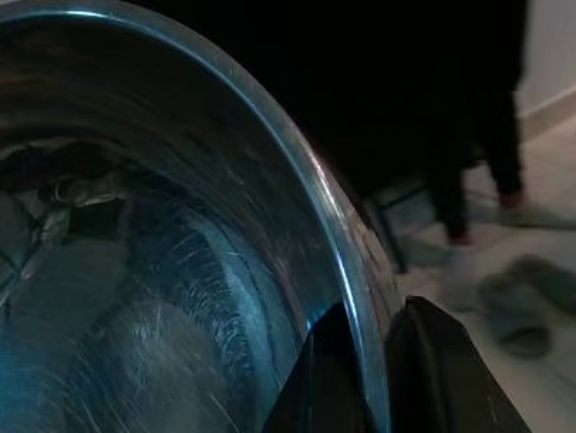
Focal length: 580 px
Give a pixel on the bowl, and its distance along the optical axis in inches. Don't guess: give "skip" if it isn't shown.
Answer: [71, 338], 5.5 inches
